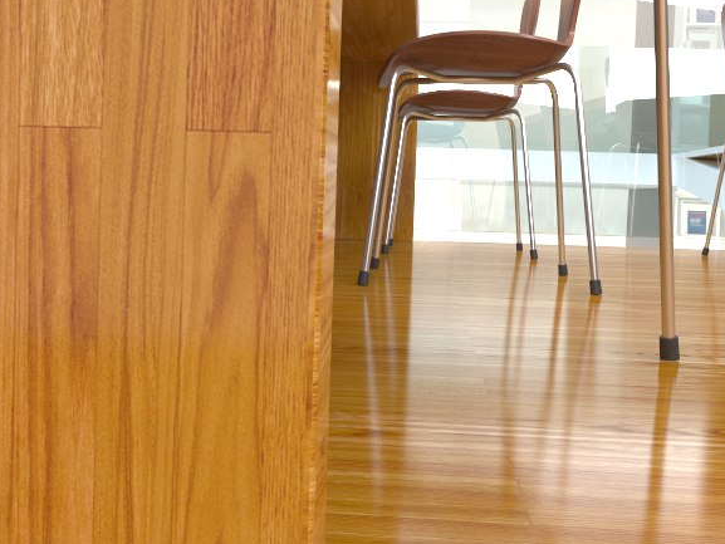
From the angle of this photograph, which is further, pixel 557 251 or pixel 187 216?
pixel 557 251

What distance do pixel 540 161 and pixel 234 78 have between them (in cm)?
333

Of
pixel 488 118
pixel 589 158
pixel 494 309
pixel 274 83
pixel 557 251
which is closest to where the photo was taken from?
pixel 274 83

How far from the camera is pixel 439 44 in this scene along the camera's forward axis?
1763 mm

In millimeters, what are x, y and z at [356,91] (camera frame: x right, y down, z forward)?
(-20, -557, 3420)

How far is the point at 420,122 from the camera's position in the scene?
3548mm

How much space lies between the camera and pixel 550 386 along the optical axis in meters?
0.87

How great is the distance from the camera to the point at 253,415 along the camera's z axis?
31cm

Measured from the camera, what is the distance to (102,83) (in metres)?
0.31

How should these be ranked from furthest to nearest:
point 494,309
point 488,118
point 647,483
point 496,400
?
point 488,118
point 494,309
point 496,400
point 647,483

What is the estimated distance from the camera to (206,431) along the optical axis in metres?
0.32

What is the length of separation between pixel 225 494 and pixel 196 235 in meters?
0.07

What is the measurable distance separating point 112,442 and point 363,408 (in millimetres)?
444

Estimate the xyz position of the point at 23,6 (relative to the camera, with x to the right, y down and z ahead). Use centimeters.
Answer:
(-10, -8, 31)

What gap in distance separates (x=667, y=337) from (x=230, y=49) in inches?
31.7

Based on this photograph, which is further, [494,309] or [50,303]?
[494,309]

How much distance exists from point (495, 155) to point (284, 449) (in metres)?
3.30

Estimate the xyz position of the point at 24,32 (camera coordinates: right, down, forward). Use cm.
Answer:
(-10, -7, 31)

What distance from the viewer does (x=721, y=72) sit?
356 cm

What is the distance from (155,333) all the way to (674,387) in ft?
2.15

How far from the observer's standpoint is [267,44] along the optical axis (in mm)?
306

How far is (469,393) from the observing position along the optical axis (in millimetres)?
826

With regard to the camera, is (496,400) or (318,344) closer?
(318,344)
